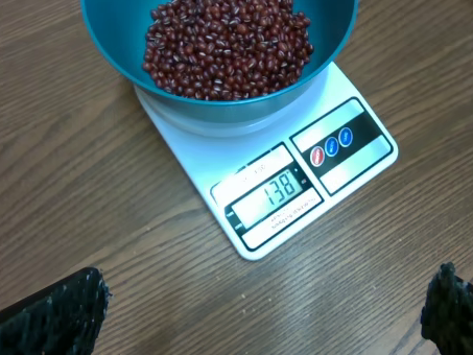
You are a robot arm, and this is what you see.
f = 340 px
In the wrist view, how should the gripper be shifted to sit in line with the bowl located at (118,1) (cm)? Digits only. Positive means right and down. -> [-10.3, -7.4]
Figure out the distance from the fingertips to the display located at (276,192). (Unit: cm) Digits only. -> 15.9
pointing line of jaws within 2 cm of the scale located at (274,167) -> No.
how far do the fingers have to go forward to get to the scale
(Unit: cm) Digits only. -> 16.1
Please estimate how far the bowl lies ahead of the gripper tips along its pointing axis. (Unit: cm) Digits only. -> 18.2
